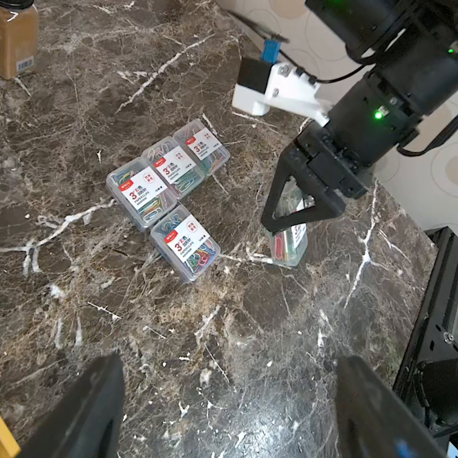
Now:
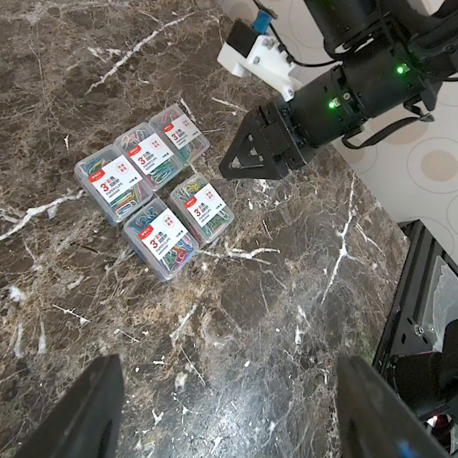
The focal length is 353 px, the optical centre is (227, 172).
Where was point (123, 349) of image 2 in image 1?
[151, 345]
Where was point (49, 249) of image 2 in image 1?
[85, 252]
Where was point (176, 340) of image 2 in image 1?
[201, 338]
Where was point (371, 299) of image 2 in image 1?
[397, 305]
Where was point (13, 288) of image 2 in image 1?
[54, 286]
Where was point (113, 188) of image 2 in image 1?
[141, 196]
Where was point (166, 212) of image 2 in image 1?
[189, 219]
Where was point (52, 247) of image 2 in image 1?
[87, 250]
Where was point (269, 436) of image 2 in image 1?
[292, 435]
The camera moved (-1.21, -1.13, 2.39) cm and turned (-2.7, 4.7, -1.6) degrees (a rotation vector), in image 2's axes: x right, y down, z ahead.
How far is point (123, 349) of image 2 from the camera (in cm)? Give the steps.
Match in image 1: (151, 345)
Lens distortion: small, but non-square pixels can throw off triangulation
Estimated depth ≈ 32.0 cm
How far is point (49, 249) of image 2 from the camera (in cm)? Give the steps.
Match in image 1: (85, 252)
Lens distortion: small, but non-square pixels can throw off triangulation
Estimated depth ≈ 32.4 cm
